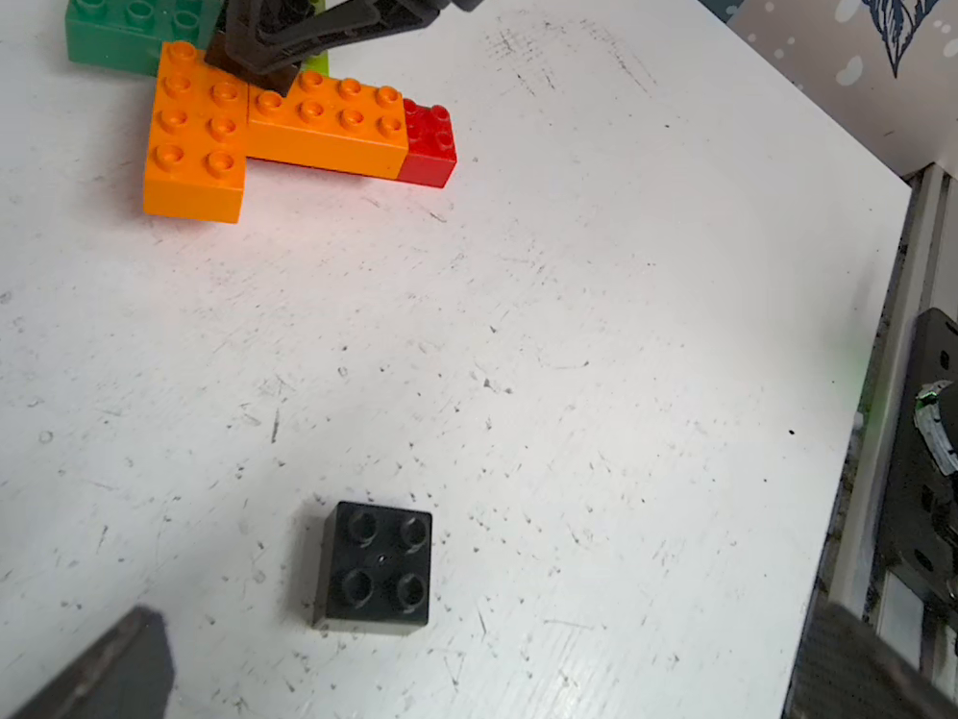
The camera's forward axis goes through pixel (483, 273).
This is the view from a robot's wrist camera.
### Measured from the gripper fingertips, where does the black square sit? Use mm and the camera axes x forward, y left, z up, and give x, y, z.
[103, 33, -30]

